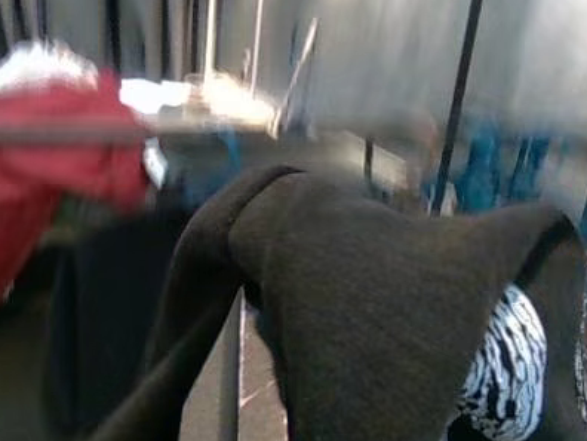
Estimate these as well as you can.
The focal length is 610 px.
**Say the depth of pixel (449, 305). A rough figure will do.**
Approximately 0.08 metres.

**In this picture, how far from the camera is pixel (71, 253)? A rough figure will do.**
Approximately 0.74 metres.

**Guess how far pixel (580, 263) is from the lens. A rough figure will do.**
Approximately 0.11 metres.

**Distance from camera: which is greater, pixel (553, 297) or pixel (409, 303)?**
Pixel (553, 297).

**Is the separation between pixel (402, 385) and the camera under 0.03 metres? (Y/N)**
N.

